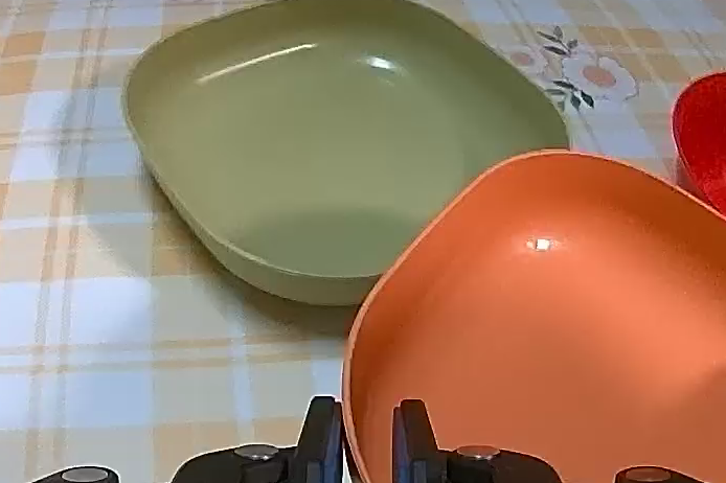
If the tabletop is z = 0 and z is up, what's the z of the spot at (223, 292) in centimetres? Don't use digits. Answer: Zero centimetres
